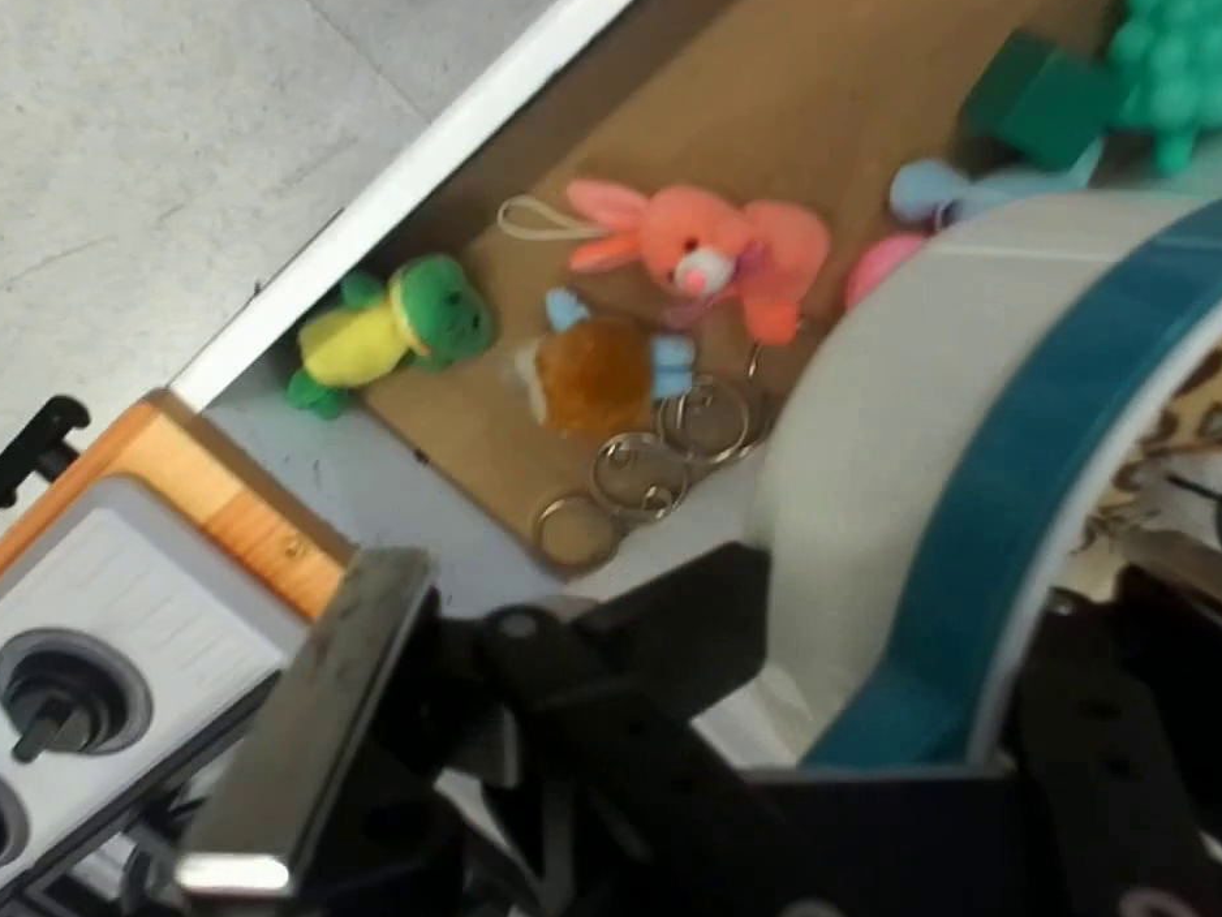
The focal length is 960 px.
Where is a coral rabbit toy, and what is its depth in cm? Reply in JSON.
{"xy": [721, 253], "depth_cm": 30.3}
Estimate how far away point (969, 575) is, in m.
0.119
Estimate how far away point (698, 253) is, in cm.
30.2
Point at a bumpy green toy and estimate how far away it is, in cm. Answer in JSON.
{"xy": [1196, 41], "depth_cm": 27.2}
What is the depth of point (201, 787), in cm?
30.7
